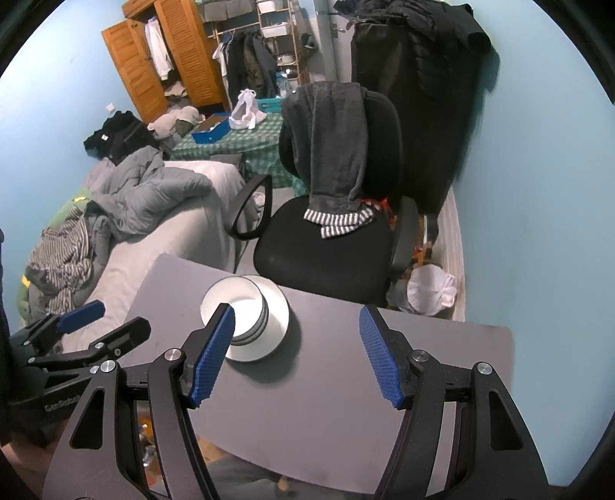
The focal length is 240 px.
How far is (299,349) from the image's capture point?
420 millimetres

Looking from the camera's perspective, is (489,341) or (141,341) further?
(489,341)

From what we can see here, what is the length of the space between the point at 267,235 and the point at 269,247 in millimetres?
54

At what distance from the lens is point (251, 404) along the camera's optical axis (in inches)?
14.66

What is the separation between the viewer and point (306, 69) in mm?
1726

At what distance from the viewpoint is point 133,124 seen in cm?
140.5

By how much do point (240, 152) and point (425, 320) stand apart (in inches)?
59.00

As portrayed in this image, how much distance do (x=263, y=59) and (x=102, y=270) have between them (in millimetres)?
1856

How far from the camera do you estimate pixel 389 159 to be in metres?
0.657

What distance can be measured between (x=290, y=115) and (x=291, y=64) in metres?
1.441

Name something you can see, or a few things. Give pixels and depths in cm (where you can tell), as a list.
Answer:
- wooden wardrobe [169, 57]
- crowded clothes rail [245, 50]: 137.8 cm

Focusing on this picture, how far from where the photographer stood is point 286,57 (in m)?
1.528

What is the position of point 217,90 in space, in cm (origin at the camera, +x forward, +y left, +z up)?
(174.7, 75.6, 148.6)

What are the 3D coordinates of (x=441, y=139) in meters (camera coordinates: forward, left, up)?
(0.750, -0.573, 0.443)

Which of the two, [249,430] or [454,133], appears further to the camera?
[454,133]

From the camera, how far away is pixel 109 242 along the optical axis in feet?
3.265

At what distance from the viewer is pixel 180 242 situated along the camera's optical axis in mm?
969

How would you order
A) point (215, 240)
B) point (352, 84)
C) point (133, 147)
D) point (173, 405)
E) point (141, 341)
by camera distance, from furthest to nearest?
1. point (133, 147)
2. point (215, 240)
3. point (352, 84)
4. point (141, 341)
5. point (173, 405)
